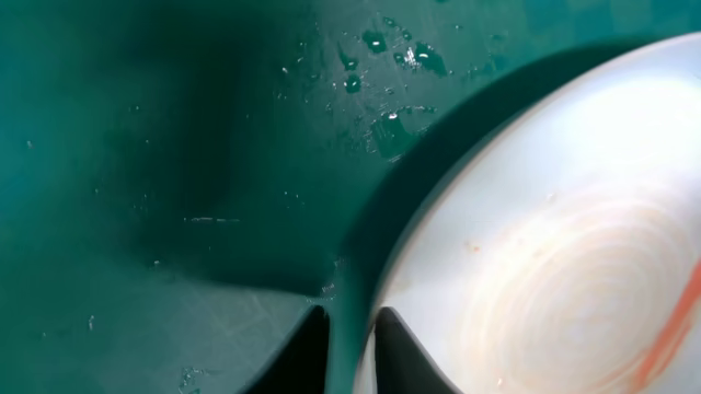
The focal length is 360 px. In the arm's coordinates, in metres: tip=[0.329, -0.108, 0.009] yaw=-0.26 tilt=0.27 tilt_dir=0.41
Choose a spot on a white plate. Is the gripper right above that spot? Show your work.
White plate: pixel (541, 290)
Where the gripper would land: (339, 294)
Error right in the image ~ 0.071 m
Error up in the image ~ -0.007 m
Image right, in the arm's axes = (cos(yaw), sin(yaw)) = (cos(-0.26), sin(-0.26)) = (0.966, -0.257)
Image up, in the arm's axes = (-sin(yaw), cos(yaw)) = (0.257, 0.966)
Move = error right * image right + error up * image up = 0.071 * (0.966, -0.257) + (-0.007) * (0.257, 0.966) = (0.067, -0.025) m
Target = tip + move = (0.329, -0.108) + (0.067, -0.025) = (0.396, -0.133) m
Length of the move = sqrt(0.067**2 + (-0.025)**2) = 0.072 m
Lined up (within 0.02 m)? 0.072 >= 0.02, so no
